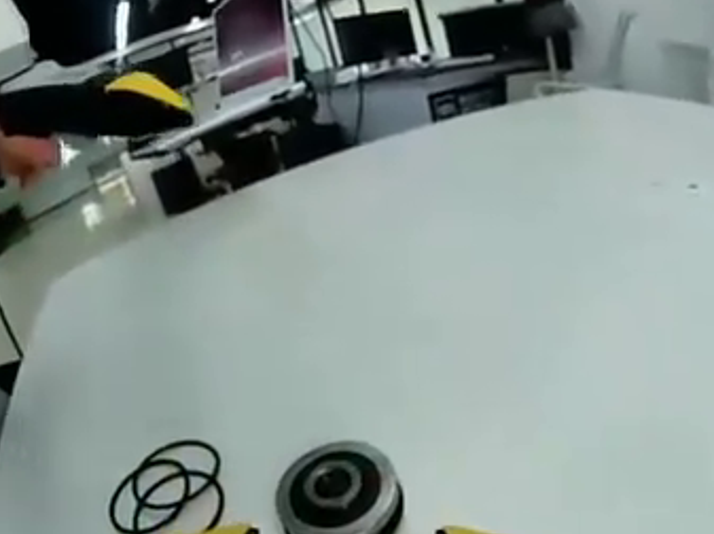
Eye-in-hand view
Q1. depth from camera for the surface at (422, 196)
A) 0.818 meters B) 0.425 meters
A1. B

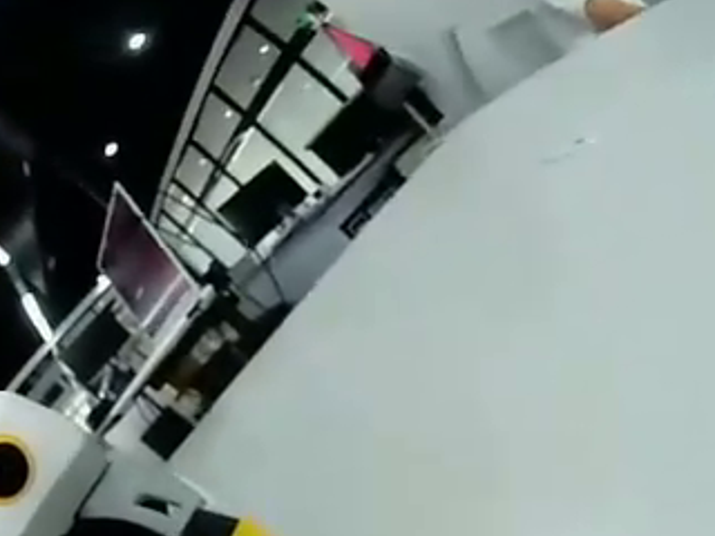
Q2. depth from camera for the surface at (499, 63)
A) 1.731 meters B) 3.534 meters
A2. A

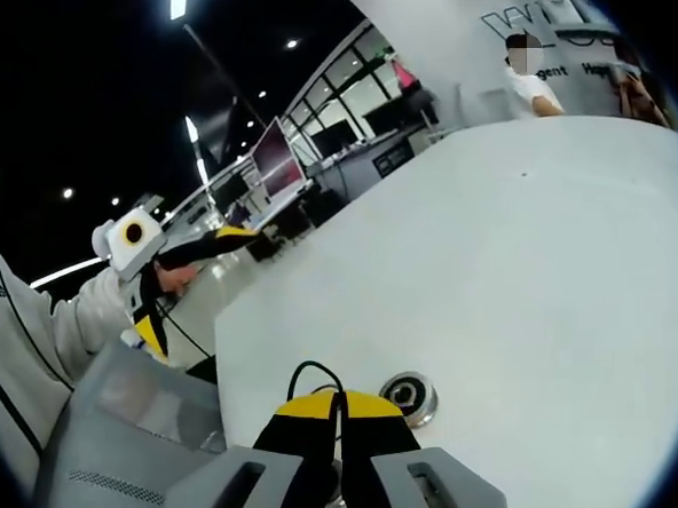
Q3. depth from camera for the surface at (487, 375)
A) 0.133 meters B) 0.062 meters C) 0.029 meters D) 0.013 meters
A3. A

